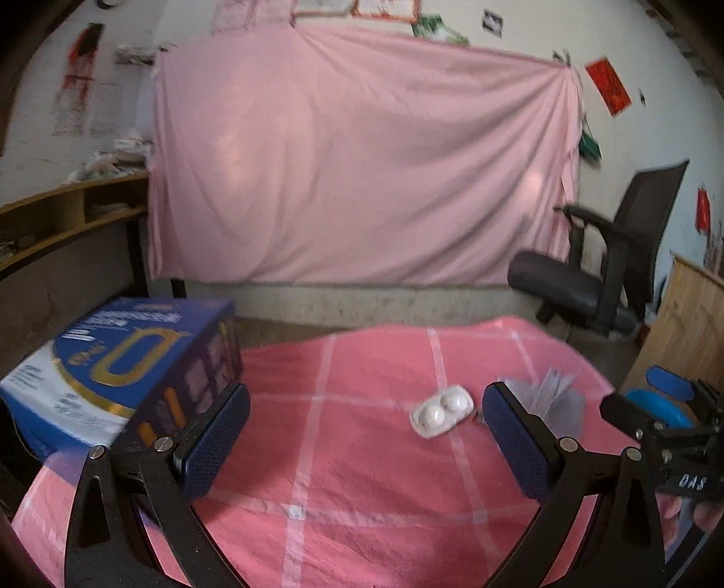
i need the depth for point (342, 183) 96.6 cm.
What's the range from the camera to point (453, 354)? 25.5 cm.
Depth of point (317, 538) from the viewer? 10.2 cm.
Find which of point (307, 305) and point (367, 409) lies farther from the camera. Point (307, 305).
What distance is point (338, 517) from the camera at? 11.4 cm.
